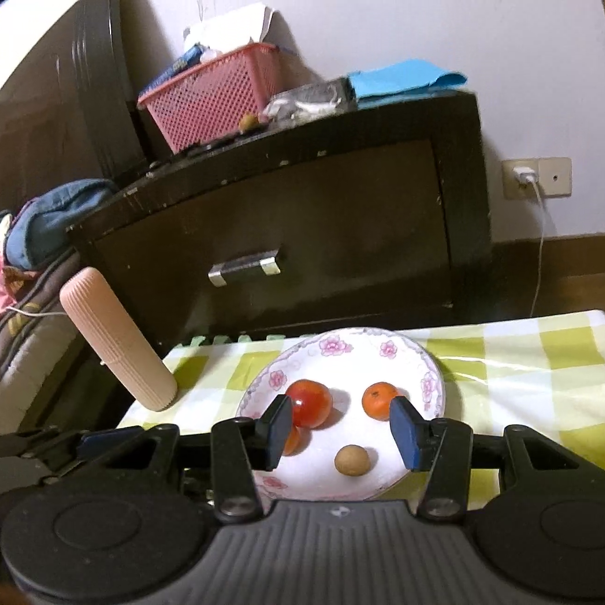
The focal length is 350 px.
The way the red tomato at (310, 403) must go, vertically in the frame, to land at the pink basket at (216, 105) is up.
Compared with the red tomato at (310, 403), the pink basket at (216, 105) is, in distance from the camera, farther.
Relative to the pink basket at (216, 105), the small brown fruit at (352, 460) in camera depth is closer.
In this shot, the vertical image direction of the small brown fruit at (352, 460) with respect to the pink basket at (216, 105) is down.
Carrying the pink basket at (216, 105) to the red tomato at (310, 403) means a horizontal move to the right in the frame.
